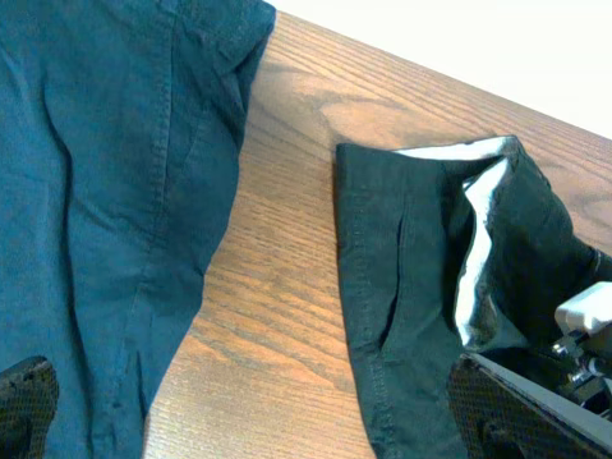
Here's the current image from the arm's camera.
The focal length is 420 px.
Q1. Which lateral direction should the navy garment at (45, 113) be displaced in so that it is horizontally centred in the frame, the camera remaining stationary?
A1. Right

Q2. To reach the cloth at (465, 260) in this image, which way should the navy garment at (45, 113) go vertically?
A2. Down

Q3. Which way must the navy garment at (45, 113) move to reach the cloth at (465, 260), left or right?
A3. Right

